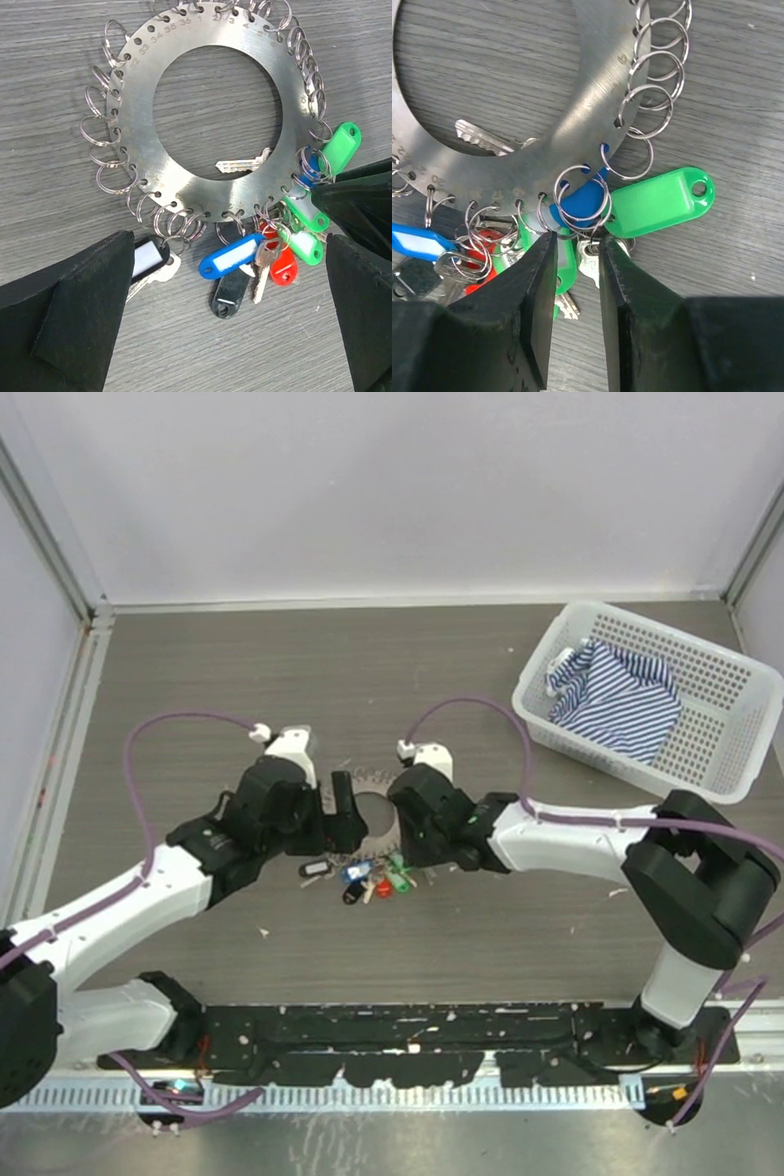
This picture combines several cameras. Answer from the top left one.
- Which is farther away in this picture, the spot at (228, 77) or the spot at (390, 127)?
- the spot at (390, 127)
- Can you measure the keys at pixel (231, 255) to the spot at (60, 108) (cm)? A rough figure will do.
- 13 cm
- If I'm looking through this camera, how far away is the keys at pixel (231, 255) (cm)? A rough figure will do.
- 22 cm
- Can you see whether the spot at (60, 108) or the spot at (350, 163) is farther from the camera?
- the spot at (350, 163)
- At what distance from the camera does the spot at (359, 157) appear (cm)? A rough figure will do.
- 26 cm
- How far is the spot at (228, 77) from the spot at (21, 20) (cm)? A rough figure will do.
- 12 cm
- So which is further, the spot at (21, 20) or the spot at (340, 70)?
- the spot at (340, 70)
